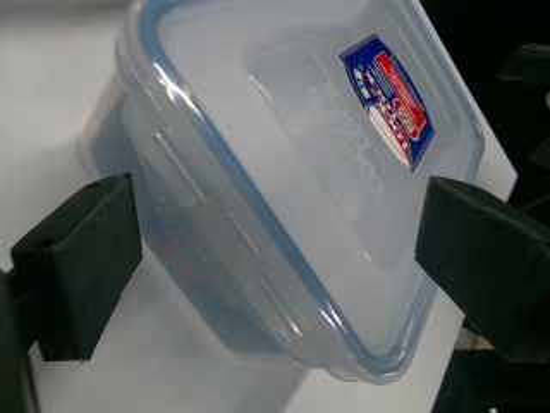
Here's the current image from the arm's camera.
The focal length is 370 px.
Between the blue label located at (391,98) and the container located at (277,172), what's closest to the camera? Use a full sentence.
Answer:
Comparing the blue label located at (391,98) with the container located at (277,172), the nearer to the camera is the container.
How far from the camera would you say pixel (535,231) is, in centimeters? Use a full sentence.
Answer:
The depth of pixel (535,231) is 7.7 centimeters.
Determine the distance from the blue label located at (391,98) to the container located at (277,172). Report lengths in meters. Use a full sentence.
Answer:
The blue label located at (391,98) and the container located at (277,172) are 0.076 meters apart.
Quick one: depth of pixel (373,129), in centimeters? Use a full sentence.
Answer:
The camera is separated from pixel (373,129) by 13.2 centimeters.
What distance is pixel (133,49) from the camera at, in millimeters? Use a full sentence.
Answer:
Pixel (133,49) appears at a camera distance of 83 millimeters.
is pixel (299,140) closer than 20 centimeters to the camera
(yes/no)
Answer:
Yes
